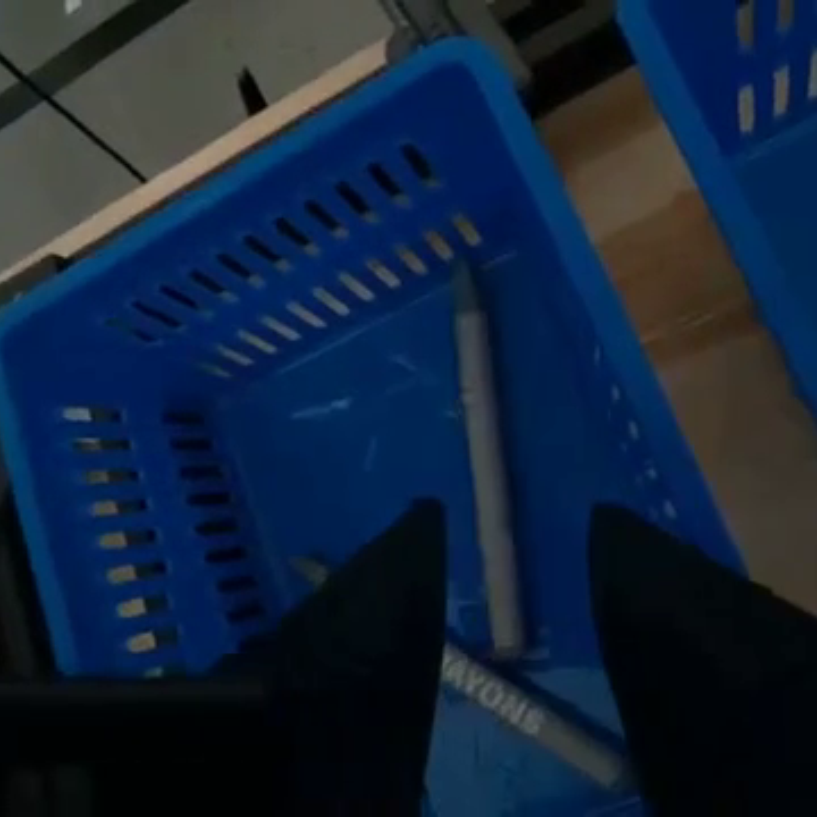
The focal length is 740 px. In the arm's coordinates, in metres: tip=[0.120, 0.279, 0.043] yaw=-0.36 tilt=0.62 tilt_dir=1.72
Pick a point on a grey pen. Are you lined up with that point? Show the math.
Grey pen: pixel (466, 677)
Spot straight below the gripper: (590, 545)
Offset right in the image: about -0.027 m
Offset up in the image: about -0.027 m
Image right, in the arm's axes = (cos(yaw), sin(yaw)) = (cos(-0.36), sin(-0.36)) = (0.936, -0.352)
Image up, in the arm's axes = (-sin(yaw), cos(yaw)) = (0.352, 0.936)
Move = offset right * image right + offset up * image up = -0.027 * (0.936, -0.352) + (-0.027) * (0.352, 0.936) = (-0.035, -0.016) m
Target = tip + move = (0.120, 0.279) + (-0.035, -0.016) = (0.085, 0.263) m
Distance to move = sqrt((-0.035)^2 + (-0.016)^2) = 0.038 m
Lined up (within 0.02 m)? 0.038 >= 0.02, so no
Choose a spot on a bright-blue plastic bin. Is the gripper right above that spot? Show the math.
Bright-blue plastic bin: pixel (223, 371)
Spot straight below the gripper: (590, 545)
Offset right in the image: about -0.084 m
Offset up in the image: about 0.042 m
Image right, in the arm's axes = (cos(yaw), sin(yaw)) = (cos(-0.36), sin(-0.36)) = (0.936, -0.352)
Image up, in the arm's axes = (-sin(yaw), cos(yaw)) = (0.352, 0.936)
Move = offset right * image right + offset up * image up = -0.084 * (0.936, -0.352) + 0.042 * (0.352, 0.936) = (-0.064, 0.069) m
Target = tip + move = (0.120, 0.279) + (-0.064, 0.069) = (0.056, 0.348) m
Distance to move = sqrt((-0.064)^2 + 0.069^2) = 0.094 m
Lined up (within 0.02 m)? 0.094 >= 0.02, so no
